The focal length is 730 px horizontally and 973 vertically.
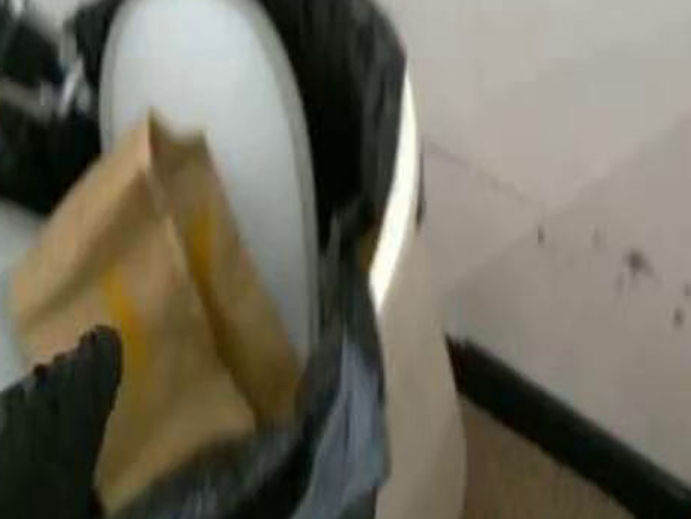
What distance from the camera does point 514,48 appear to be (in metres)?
0.556

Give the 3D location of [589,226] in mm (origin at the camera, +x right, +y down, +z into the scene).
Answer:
(199, -19, 591)

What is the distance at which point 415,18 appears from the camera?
0.598 metres

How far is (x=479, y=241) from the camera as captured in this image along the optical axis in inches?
26.32

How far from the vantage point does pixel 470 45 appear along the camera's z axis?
57.8 centimetres

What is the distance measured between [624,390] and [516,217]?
15.9cm

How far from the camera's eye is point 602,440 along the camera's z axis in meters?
0.679

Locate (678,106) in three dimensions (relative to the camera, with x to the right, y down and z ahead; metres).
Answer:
(0.229, -0.078, 0.501)

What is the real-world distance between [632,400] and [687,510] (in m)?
0.092

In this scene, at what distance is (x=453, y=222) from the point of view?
0.677 m

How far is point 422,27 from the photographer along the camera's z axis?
0.596 meters

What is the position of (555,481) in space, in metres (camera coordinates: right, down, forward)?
(0.204, 0.162, 0.685)

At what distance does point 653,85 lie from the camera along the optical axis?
506 mm

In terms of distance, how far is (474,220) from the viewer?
0.661 metres
